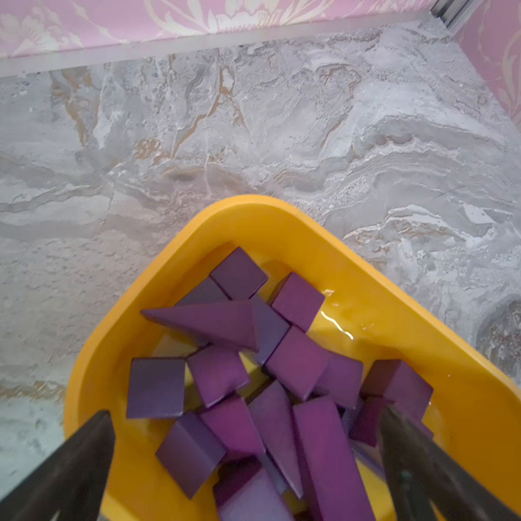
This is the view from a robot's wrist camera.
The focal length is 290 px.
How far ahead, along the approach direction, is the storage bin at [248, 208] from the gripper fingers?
Roughly 106 millimeters ahead of the tips.
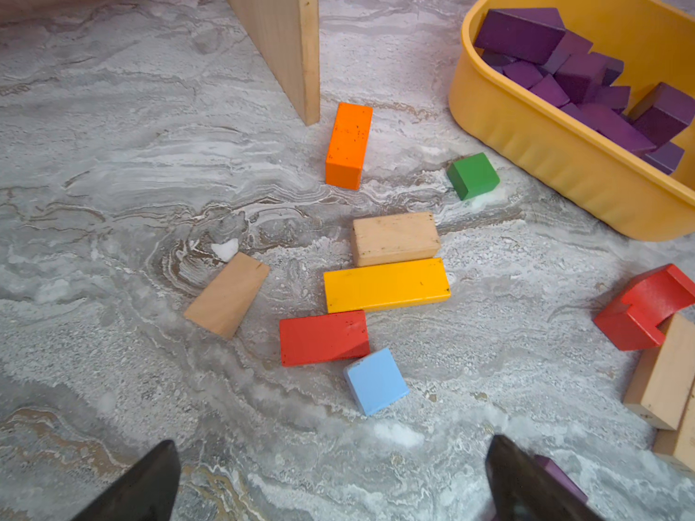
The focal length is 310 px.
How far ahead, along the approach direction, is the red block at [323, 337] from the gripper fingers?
Roughly 111 millimeters ahead of the tips.
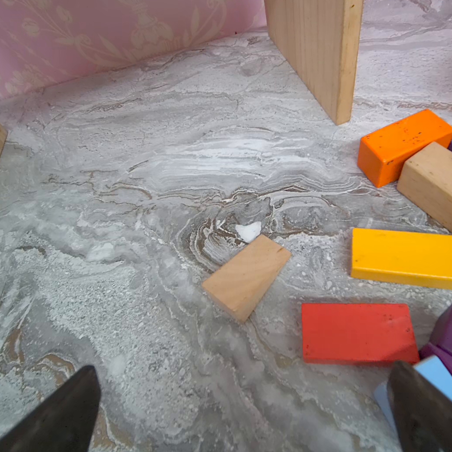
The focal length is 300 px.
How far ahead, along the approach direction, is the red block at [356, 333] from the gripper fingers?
Roughly 56 millimeters ahead of the tips.
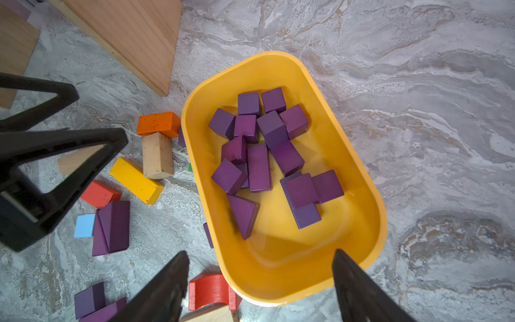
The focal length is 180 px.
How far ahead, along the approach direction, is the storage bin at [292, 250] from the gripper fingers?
Roughly 90 millimeters ahead of the tips.
